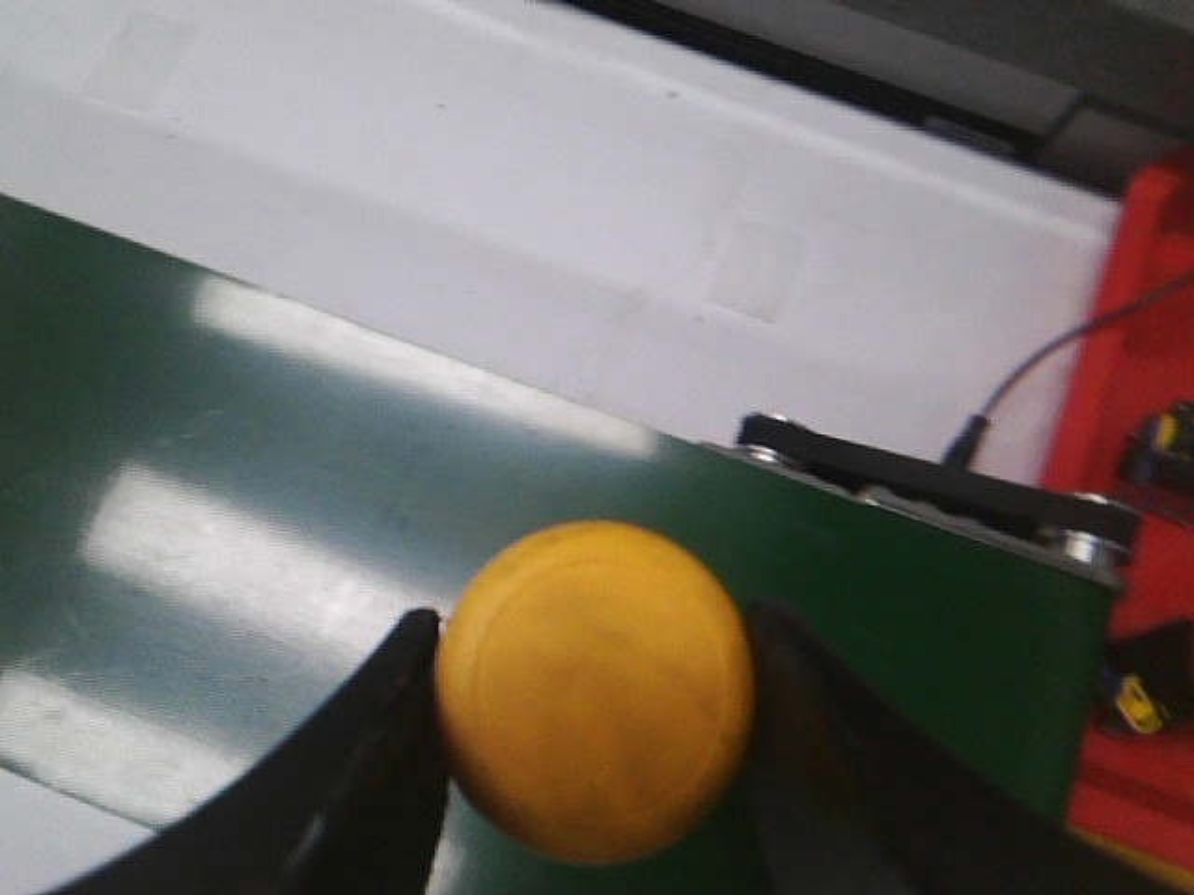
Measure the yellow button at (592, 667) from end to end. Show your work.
Physical size: about 3.6 cm
Edge pixels: (571, 522), (620, 860)
Apparent size = sqrt((620 - 571)^2 + (860 - 522)^2) = 342 px
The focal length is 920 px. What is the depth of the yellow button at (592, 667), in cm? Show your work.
Depth = focal length * physical size / apparent size = 920 * 3.6 / 342 = 9.7 cm
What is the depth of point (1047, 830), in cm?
6.8
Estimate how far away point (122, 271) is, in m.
0.287
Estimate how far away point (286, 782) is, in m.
0.076
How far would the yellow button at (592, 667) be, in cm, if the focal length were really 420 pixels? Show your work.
Depth = focal length * physical size / apparent size = 420 * 3.6 / 342 = 4.4 cm
